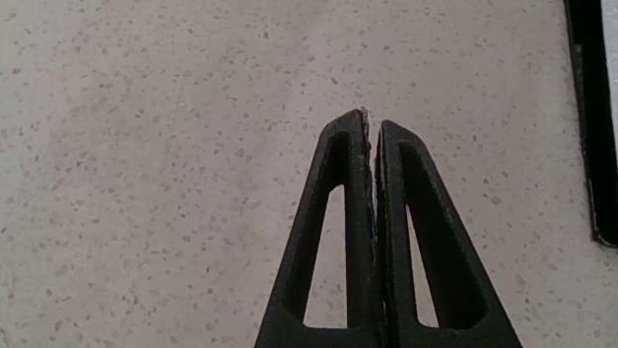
Point 266,99 or point 572,322: which one is nearer the camera? Format: JSON
Answer:
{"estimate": "point 572,322"}
